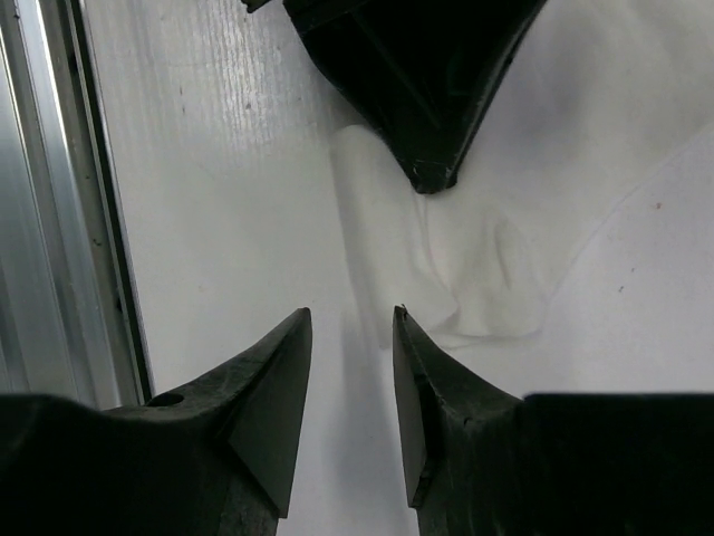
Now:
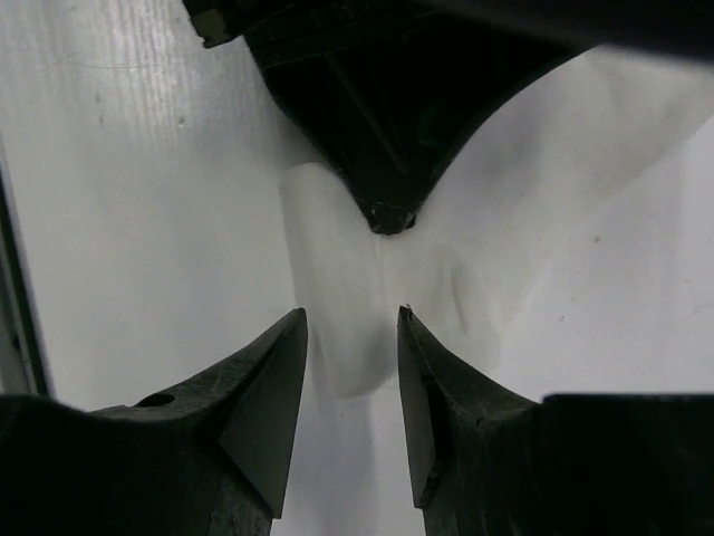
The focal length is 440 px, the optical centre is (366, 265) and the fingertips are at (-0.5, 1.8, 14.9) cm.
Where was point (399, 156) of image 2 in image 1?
[433, 110]
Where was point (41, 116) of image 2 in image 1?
[138, 109]
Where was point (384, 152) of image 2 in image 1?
[419, 108]
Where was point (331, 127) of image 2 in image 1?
[371, 91]
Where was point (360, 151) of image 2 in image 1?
[397, 109]
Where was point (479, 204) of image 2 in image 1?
[524, 164]
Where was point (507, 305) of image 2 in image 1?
[554, 266]
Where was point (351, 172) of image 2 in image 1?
[391, 131]
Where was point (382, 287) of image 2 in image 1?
[425, 246]
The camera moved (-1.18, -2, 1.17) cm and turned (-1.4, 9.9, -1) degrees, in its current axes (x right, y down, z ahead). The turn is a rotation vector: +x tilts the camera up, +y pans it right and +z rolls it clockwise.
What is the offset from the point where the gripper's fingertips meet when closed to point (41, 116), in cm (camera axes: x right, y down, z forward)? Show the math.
In image 1: (138, 109)
Lens distortion: small
Corrected for the turn = (138, 109) rotated by (1.4, -9.9, 1) degrees = (31, 73)
Shift in y = 73 - 116 = -43 px
Pixels from centre = 73 - 265 = -192 px
Depth = (focal length × move down - pixels from centre × move ahead) / shift = (440 × (-2) - (-192) × 1.17) / (-43) = (-880 - (-224.64)) / (-43) = -655.36 / (-43) = 15.2 cm
Right of the camera ≈ -11.4 cm
Down from the camera ≈ -5.2 cm
Offset = (right, down, depth) - fingertips = (-11.4, -5.2, 15.2) - (-0.5, 1.8, 14.9) = (-10.9, -7.0, 0.3) cm
Between the fingers? no
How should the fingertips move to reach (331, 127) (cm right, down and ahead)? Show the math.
In image 1: (371, 91)
Lens distortion: small
Corrected for the turn = (371, 91) rotated by (1.4, -9.9, 1) degrees = (297, 76)
Shift in y = 76 - 127 = -51 px
Pixels from centre = 76 - 265 = -189 px
Depth = (focal length × move down - pixels from centre × move ahead) / shift = (440 × (-2) - (-189) × 1.17) / (-51) = (-880 - (-221.13)) / (-51) = -658.87 / (-51) = 12.9 cm
Right of the camera = (x - centre x) × depth / focal length = (331 - 366) × 12.9 / 440 = -1.0 cm
Down from the camera = (y - centre y) × depth / focal length = (127 - 265) × 12.9 / 440 = -4.0 cm
Offset = (right, down, depth) - fingertips = (-1.0, -4.0, 12.9) - (-0.5, 1.8, 14.9) = (-0.5, -5.8, -2.0) cm
Between the fingers? no
